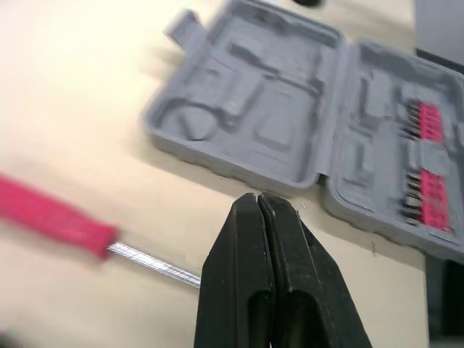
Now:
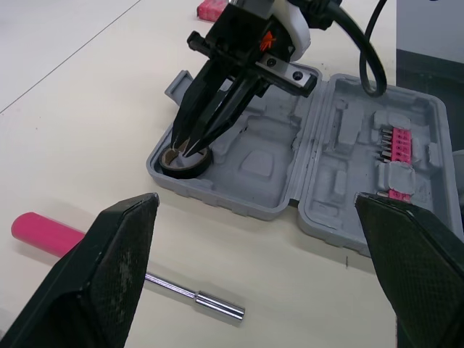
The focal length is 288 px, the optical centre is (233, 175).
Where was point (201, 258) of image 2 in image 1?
[211, 238]
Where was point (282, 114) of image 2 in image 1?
[300, 77]
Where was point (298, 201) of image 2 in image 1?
[327, 176]
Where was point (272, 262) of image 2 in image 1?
hidden
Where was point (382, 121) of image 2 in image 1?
[410, 94]
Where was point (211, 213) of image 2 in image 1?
[221, 185]
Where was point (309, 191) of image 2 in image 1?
[340, 165]
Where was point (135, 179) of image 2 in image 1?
[126, 137]
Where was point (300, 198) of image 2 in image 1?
[330, 172]
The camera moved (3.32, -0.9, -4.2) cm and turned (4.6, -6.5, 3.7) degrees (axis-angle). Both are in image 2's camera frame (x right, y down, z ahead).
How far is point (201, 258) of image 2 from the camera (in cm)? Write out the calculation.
In image 1: (211, 238)
Lens distortion: small
Corrected for the turn = (211, 238) rotated by (-4.6, 6.5, -3.7) degrees = (249, 263)
Shift in x = 249 - 201 = 48 px
Pixels from centre = 249 - 233 = 16 px
Depth = (focal length × move right - pixels from centre × move ahead) / shift = (288 × 3.32 - 16 × (-4.2)) / 48 = (956.16 - (-67.2)) / 48 = 1023.36 / 48 = 21.3 cm
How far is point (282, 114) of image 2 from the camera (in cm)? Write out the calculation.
In image 1: (300, 77)
Lens distortion: small
Corrected for the turn = (300, 77) rotated by (-4.6, 6.5, -3.7) degrees = (328, 94)
Shift in x = 328 - 282 = 46 px
Pixels from centre = 328 - 233 = 95 px
Depth = (focal length × move right - pixels from centre × move ahead) / shift = (288 × 3.32 - 95 × (-4.2)) / 46 = (956.16 - (-399)) / 46 = 1355.16 / 46 = 29.5 cm
